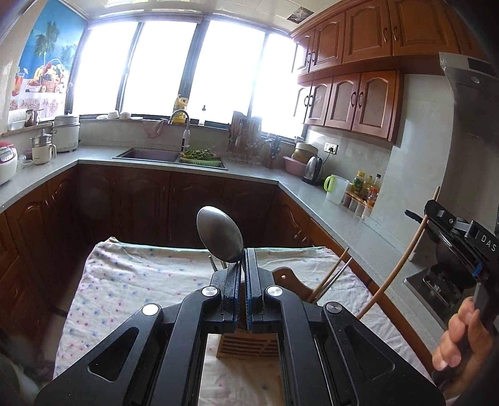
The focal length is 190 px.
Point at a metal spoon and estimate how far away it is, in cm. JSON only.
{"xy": [219, 233], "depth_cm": 10.4}
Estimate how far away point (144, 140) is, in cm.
149.2
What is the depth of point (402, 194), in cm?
67.3
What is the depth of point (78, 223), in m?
1.053
